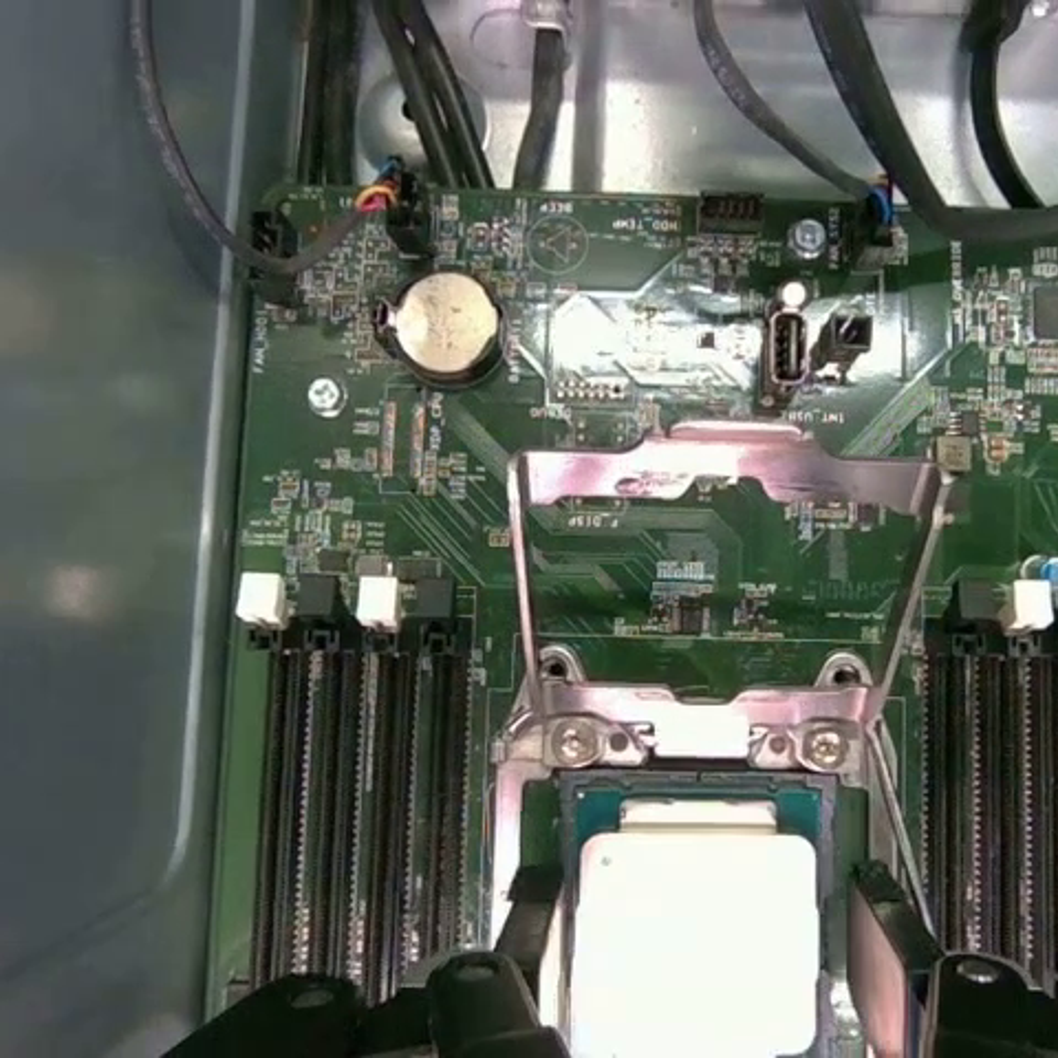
(1) I want to know how far the coin battery is from the camera.
A) 167 millimeters B) 617 millimeters C) 258 millimeters D) 399 millimeters
Solution: A
(2) What's the actual width across the coin battery?
Solution: 21 millimeters
